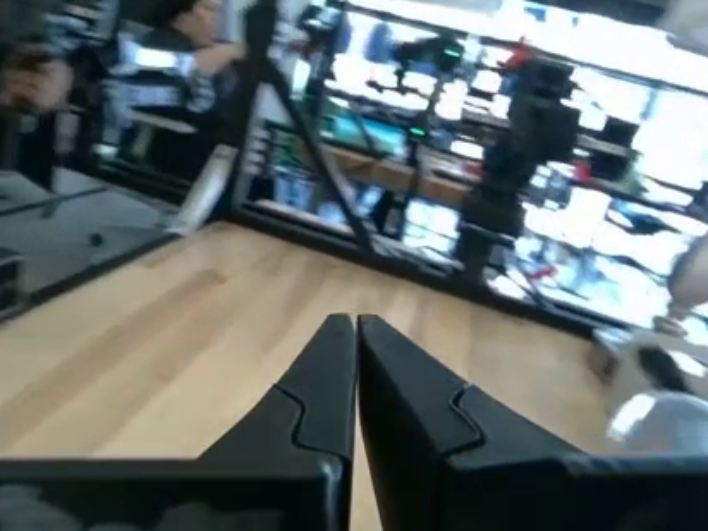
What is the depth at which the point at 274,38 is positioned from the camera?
29.12 inches

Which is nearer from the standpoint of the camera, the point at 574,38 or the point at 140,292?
the point at 140,292

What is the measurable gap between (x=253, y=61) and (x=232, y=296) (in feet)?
1.164

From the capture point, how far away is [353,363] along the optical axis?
0.085 metres

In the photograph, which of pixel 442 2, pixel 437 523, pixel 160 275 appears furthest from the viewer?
pixel 442 2

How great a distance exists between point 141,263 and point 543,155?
43.1 centimetres

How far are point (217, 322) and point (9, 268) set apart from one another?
0.180 meters

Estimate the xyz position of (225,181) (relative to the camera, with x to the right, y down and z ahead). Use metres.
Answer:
(-0.183, -0.120, 0.785)

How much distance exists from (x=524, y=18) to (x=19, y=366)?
376.6 cm

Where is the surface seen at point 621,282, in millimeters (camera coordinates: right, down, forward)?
(1821, 115, 3966)

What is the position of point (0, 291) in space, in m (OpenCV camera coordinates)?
(-0.261, 0.019, 0.394)

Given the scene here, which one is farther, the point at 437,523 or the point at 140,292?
the point at 140,292

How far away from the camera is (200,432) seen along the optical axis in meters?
0.366

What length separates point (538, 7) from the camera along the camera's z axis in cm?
350.2

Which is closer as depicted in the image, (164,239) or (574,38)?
(164,239)

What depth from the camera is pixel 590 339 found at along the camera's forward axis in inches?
29.70

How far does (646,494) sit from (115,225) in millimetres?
702

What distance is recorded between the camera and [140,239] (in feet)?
2.109

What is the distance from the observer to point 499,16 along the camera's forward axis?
3509mm

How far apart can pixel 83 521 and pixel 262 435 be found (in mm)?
29

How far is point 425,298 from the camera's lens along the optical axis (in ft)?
2.403

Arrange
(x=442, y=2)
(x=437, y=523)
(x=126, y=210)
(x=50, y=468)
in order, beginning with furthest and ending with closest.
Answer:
(x=442, y=2) > (x=126, y=210) > (x=437, y=523) > (x=50, y=468)

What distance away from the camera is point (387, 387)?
0.087 metres
